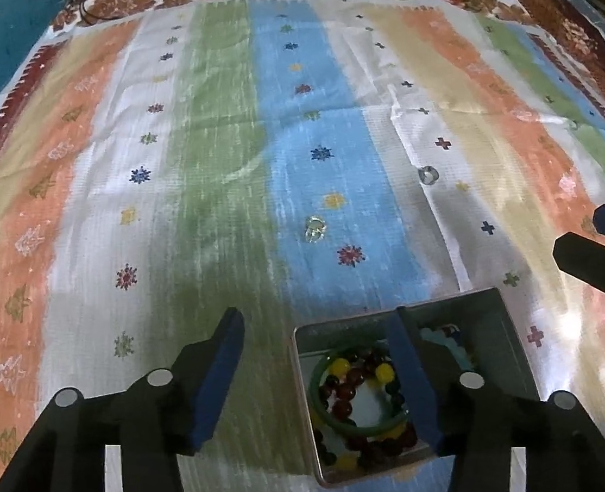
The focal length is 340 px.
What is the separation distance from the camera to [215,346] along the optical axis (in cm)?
9.9

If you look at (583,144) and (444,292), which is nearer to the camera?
(444,292)

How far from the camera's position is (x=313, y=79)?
397 mm

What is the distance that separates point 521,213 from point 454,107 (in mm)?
171

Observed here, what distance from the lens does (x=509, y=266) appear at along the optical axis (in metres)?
0.27

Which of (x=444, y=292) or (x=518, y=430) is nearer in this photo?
(x=518, y=430)

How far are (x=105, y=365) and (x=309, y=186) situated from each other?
23.8 centimetres

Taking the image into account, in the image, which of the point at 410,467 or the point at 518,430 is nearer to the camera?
the point at 518,430

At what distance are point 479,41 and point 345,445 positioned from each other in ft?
2.40

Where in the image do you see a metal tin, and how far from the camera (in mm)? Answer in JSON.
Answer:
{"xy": [508, 337], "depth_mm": 184}

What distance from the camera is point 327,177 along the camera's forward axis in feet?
1.05

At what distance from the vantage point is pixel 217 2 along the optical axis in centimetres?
52.8

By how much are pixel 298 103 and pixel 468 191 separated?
21.8 cm

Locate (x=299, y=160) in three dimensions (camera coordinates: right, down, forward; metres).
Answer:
(-0.003, -0.086, 0.328)

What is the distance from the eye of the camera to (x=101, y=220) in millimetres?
275

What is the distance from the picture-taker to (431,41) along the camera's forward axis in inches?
19.32

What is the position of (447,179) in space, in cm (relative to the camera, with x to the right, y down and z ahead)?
(15.2, -6.9, 32.2)

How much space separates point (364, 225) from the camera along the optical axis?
29.3cm

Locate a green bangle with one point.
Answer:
(315, 398)
